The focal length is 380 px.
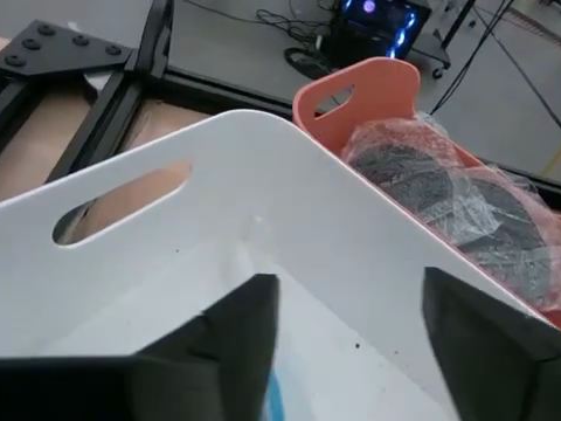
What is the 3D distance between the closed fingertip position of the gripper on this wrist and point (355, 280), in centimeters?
8.3

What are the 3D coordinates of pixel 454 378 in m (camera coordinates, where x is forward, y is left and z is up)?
(0.082, -0.039, -0.038)

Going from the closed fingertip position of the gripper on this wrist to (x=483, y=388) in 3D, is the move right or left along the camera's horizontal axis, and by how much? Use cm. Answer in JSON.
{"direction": "right", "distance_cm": 2.0}

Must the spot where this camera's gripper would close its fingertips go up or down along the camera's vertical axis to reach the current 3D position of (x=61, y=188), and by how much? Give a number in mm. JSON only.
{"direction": "up", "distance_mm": 27}

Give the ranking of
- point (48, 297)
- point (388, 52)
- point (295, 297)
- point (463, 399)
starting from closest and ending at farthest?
1. point (463, 399)
2. point (48, 297)
3. point (295, 297)
4. point (388, 52)

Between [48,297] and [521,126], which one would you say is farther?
[521,126]

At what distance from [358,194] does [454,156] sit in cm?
12.9

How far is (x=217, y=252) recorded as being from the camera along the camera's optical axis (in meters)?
0.21

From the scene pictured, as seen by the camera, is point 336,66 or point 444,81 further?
point 444,81

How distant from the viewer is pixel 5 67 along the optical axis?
229 millimetres

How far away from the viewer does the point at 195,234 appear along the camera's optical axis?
199 millimetres

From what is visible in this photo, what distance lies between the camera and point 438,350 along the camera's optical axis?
8.9cm

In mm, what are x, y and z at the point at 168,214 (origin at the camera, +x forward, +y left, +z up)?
(171, 49, -2)

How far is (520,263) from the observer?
21.0cm

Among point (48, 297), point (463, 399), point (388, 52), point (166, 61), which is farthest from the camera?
point (388, 52)

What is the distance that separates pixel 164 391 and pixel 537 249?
23.9 cm

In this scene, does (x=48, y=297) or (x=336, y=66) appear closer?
(x=48, y=297)

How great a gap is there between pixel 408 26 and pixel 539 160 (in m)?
1.19

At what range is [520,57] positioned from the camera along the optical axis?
3.57m

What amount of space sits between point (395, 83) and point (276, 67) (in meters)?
1.94

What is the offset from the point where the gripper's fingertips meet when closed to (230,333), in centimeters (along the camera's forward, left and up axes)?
(-4.0, 2.9, -0.2)

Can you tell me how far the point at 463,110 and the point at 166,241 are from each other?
8.720 ft

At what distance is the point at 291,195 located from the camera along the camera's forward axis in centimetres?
18.4

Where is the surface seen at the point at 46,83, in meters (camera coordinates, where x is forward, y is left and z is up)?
(0.249, 0.145, 0.079)

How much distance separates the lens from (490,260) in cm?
21.4

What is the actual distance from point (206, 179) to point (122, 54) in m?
0.15

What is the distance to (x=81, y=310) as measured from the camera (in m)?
0.17
